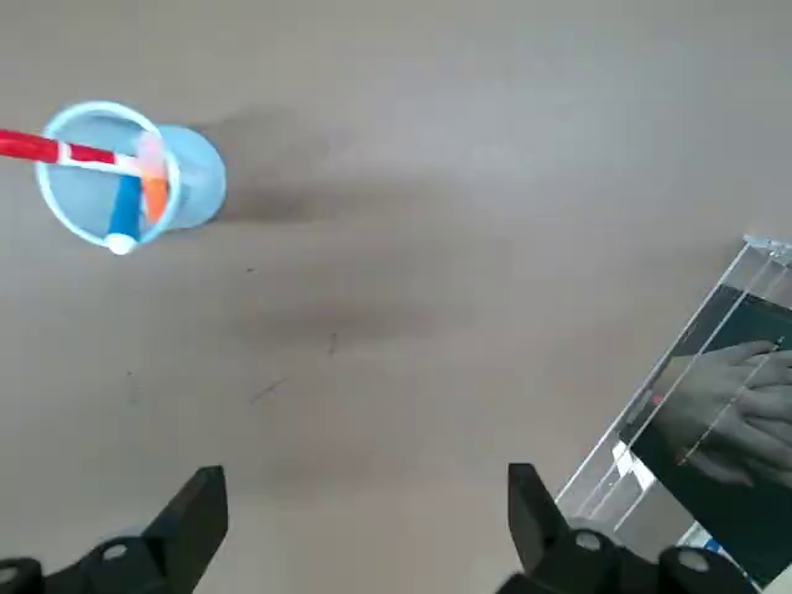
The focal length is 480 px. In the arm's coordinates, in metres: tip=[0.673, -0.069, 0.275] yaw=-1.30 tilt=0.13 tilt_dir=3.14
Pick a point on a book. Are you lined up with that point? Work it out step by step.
Book: pixel (731, 421)
Where the gripper would land: (399, 289)
Gap right in the picture ≈ 0.248 m
Gap up in the picture ≈ -0.085 m
Picture right, in the arm's axes = (cos(yaw), sin(yaw)) = (cos(-1.30), sin(-1.30)) = (0.267, -0.964)
Picture up, in the arm's axes = (-sin(yaw), cos(yaw)) = (0.964, 0.267)
Move = gap right × picture right + gap up × picture up = 0.248 × (0.267, -0.964) + (-0.085) × (0.964, 0.267) = (-0.016, -0.262) m
New position = tip + move = (0.673, -0.069) + (-0.016, -0.262) = (0.657, -0.331) m
Length of the move = √((-0.016)² + (-0.262)²) = 0.262 m
Lined up (within 0.02 m)? 0.262 ≥ 0.02, so no
